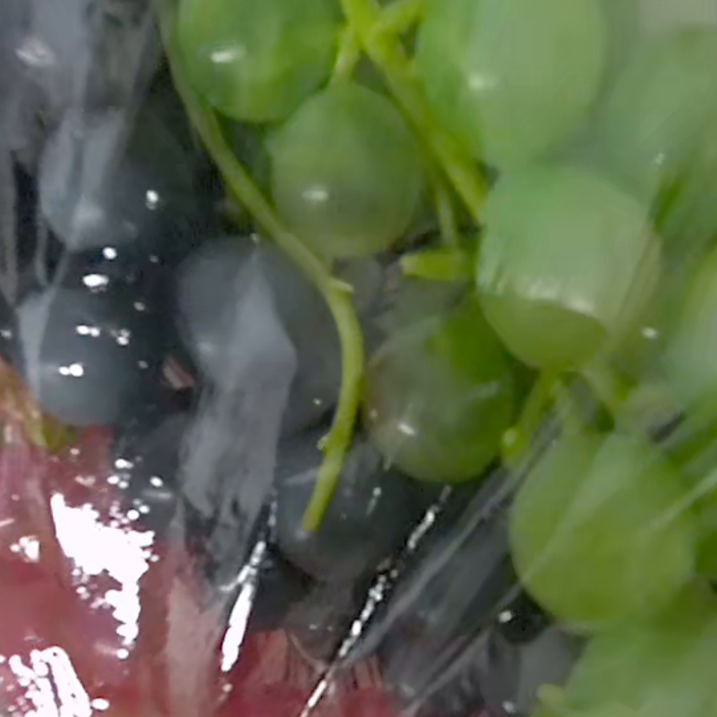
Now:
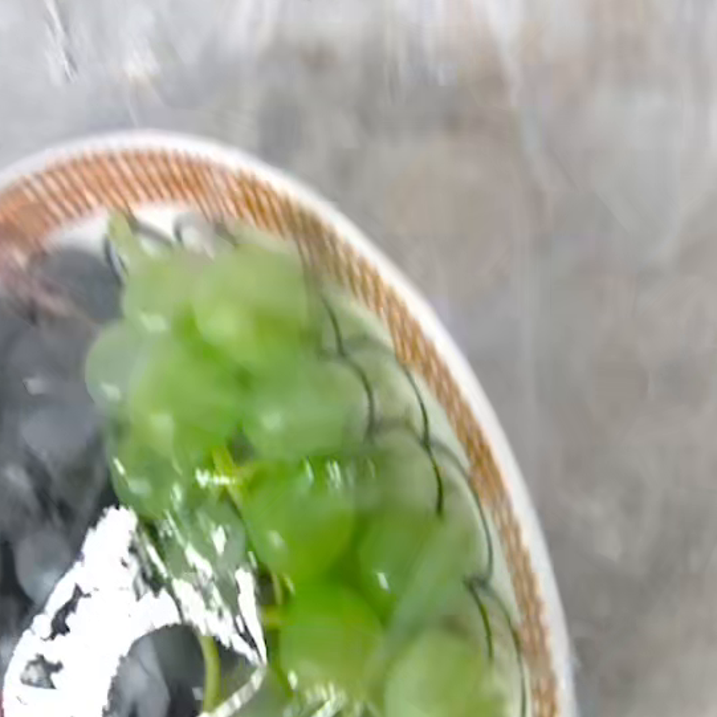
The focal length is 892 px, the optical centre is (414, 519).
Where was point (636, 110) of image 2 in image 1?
out of view
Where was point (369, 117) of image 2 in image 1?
out of view
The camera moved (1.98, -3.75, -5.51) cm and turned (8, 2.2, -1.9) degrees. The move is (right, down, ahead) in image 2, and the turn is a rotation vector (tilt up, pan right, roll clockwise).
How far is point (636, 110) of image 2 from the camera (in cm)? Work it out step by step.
Match in image 1: out of view, so can't triangulate
Depth ≈ 16.2 cm
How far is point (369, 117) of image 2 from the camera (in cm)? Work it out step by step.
Match in image 1: out of view, so can't triangulate
Depth ≈ 18.9 cm
